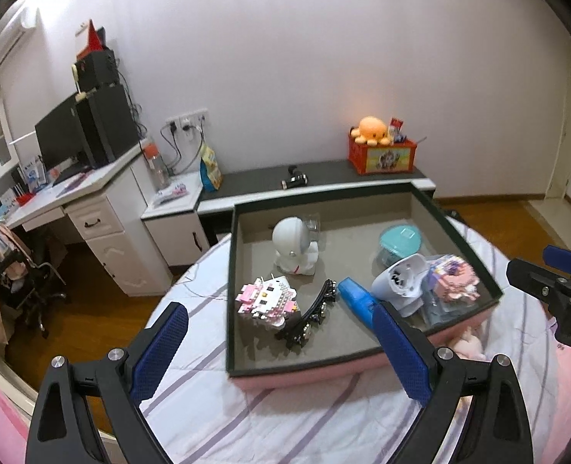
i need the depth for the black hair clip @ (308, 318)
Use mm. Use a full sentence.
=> Looking through the camera, the black hair clip @ (308, 318) is about 229 mm away.
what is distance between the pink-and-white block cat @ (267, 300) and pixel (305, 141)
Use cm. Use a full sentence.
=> A straight line from the pink-and-white block cat @ (267, 300) to pixel (305, 141) would be 115.9 cm long.
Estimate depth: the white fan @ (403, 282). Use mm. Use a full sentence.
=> The distance between the lens and the white fan @ (403, 282) is 225 mm.
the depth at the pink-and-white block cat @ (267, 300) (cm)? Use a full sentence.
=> From the viewpoint of this photo, the pink-and-white block cat @ (267, 300) is 20.5 cm away.
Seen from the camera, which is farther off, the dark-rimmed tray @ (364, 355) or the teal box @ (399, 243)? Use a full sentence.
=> Of the dark-rimmed tray @ (364, 355) and the teal box @ (399, 243), the more remote from the camera is the teal box.
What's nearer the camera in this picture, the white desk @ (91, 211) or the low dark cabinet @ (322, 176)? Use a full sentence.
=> Between the white desk @ (91, 211) and the low dark cabinet @ (322, 176), the lens is nearest to the white desk.
